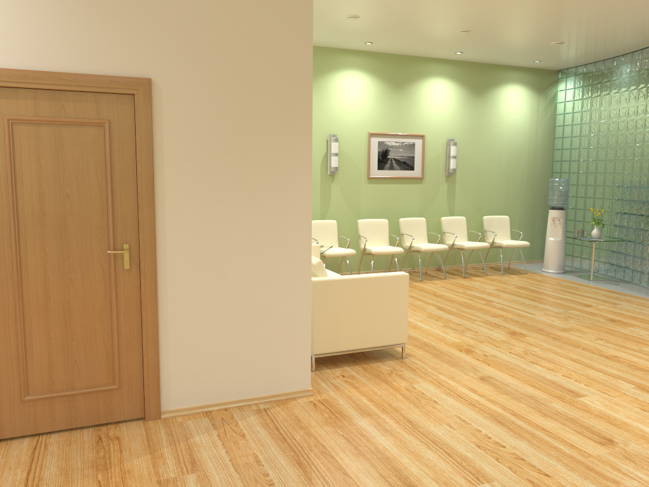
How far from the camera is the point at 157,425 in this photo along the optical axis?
11.5 feet

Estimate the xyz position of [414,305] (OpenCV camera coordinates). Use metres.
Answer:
(1.08, 0.75, 6.72)

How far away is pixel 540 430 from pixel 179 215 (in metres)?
2.61

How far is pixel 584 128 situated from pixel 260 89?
24.1ft

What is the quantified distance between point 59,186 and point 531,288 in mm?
6433

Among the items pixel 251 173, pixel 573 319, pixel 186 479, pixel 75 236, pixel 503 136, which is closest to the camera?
pixel 186 479

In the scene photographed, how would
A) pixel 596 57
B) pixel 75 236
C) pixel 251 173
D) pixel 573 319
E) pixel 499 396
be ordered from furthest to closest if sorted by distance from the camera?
pixel 596 57 > pixel 573 319 > pixel 499 396 > pixel 251 173 > pixel 75 236

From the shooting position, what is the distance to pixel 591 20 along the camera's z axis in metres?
6.53

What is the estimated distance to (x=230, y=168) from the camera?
359 centimetres

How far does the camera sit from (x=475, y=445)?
3291 millimetres

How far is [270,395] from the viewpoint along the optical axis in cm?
388

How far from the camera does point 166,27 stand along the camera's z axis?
334cm

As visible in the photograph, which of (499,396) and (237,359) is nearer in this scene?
(237,359)

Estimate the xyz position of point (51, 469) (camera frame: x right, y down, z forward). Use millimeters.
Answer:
(-1448, 1199, 2984)

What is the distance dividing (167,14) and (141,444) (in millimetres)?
2533

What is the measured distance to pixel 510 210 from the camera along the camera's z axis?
968 centimetres

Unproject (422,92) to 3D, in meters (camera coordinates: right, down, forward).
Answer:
(1.52, -2.34, 8.73)

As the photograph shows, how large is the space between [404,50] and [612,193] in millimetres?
3887

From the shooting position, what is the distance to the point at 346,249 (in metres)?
7.86

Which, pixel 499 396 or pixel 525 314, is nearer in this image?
pixel 499 396

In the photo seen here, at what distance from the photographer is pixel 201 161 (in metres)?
3.52

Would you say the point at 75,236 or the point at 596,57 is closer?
the point at 75,236

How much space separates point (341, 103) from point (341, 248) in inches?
84.4
